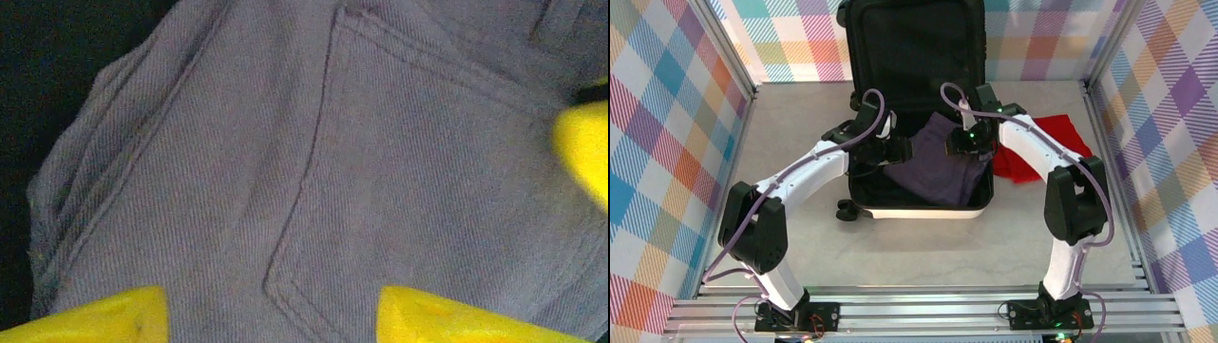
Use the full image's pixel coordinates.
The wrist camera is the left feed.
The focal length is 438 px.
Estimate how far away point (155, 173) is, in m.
0.14
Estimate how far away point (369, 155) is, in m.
0.16
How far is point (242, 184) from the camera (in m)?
0.14
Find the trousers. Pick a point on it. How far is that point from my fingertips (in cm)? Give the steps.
Where the fingertips would meet: pixel (273, 310), depth: about 9.3 cm
Trousers: pixel (365, 123), depth: about 16.3 cm
Ahead = object depth - fingertip depth = 16.3 - 9.3 = 7.0 cm
Right of the fingertips: about 3.5 cm
Down from the fingertips: about -4.3 cm
Distance = sqrt(ahead^2 + right^2 + down^2) = sqrt(7.0^2 + 3.5^2 + (-4.3)^2) = 8.9 cm
